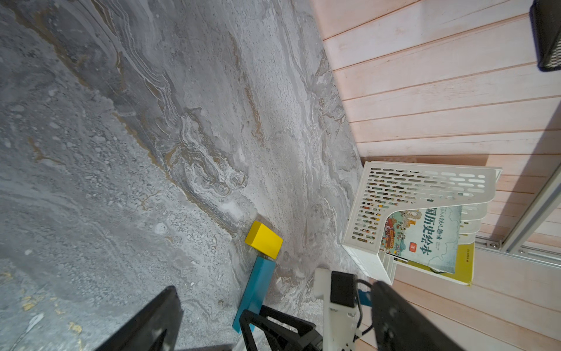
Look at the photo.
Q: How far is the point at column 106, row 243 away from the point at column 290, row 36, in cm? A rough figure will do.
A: 32 cm
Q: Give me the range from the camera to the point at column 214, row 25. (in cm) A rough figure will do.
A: 20 cm
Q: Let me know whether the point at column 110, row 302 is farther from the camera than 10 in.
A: Nope
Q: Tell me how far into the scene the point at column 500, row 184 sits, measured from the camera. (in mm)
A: 477 mm
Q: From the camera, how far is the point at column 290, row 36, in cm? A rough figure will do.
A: 29 cm
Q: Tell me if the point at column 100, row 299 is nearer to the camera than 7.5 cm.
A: Nope
